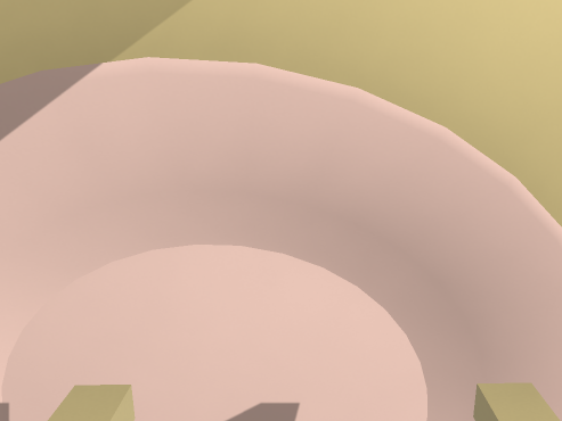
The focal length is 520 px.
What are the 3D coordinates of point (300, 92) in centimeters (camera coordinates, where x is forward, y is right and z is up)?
(11.1, 0.4, 2.5)

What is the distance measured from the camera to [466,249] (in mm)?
135

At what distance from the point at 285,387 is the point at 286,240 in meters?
0.055

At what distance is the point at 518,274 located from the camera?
0.135 metres

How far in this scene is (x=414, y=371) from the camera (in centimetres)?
16.6

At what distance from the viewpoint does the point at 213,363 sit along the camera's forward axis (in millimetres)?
164

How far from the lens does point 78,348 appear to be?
6.35 inches

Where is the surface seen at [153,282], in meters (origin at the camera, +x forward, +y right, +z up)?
(0.152, -0.037, -0.021)

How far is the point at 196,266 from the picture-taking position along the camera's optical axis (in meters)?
0.150

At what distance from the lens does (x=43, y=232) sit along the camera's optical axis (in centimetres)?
14.0

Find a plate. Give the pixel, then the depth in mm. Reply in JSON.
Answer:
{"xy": [231, 294], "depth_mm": 154}

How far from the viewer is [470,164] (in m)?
0.117

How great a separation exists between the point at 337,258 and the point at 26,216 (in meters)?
0.082

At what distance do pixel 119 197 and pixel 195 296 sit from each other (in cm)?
3.8
